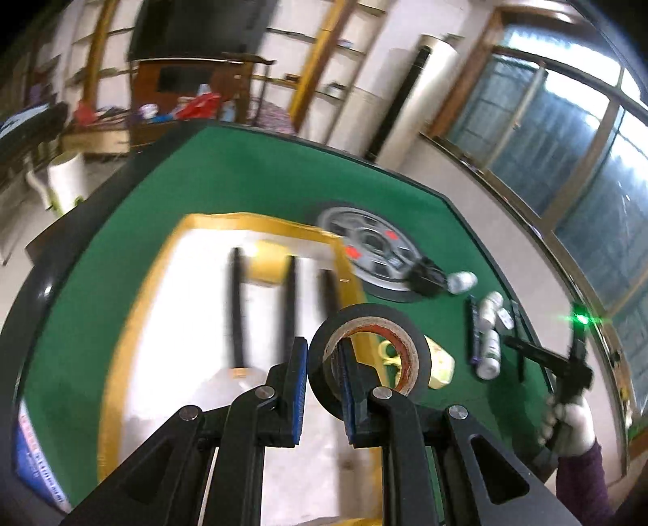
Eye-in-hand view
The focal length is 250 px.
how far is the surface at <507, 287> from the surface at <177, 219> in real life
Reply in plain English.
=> A straight line from the surface at <177, 219> to the surface at <507, 287> would be 70.6 centimetres long.
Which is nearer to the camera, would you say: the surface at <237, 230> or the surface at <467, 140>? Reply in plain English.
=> Of the surface at <237, 230> and the surface at <467, 140>, nearest the camera position is the surface at <237, 230>.
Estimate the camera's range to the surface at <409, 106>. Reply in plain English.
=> In this image, the depth of the surface at <409, 106> is roughly 149.2 centimetres.
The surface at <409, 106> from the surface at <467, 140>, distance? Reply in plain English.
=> The actual distance between the surface at <409, 106> and the surface at <467, 140> is close to 54.9 centimetres.
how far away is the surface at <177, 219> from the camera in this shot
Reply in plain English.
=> Looking through the camera, the surface at <177, 219> is about 27.5 centimetres away.
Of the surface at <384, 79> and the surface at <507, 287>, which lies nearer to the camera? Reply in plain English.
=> Between the surface at <507, 287> and the surface at <384, 79>, the nearer to the camera turns out to be the surface at <507, 287>.
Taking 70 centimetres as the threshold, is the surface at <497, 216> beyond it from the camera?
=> Yes.
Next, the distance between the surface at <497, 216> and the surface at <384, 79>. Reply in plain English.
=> The surface at <384, 79> lies at a distance from the surface at <497, 216> of about 158.6 centimetres.
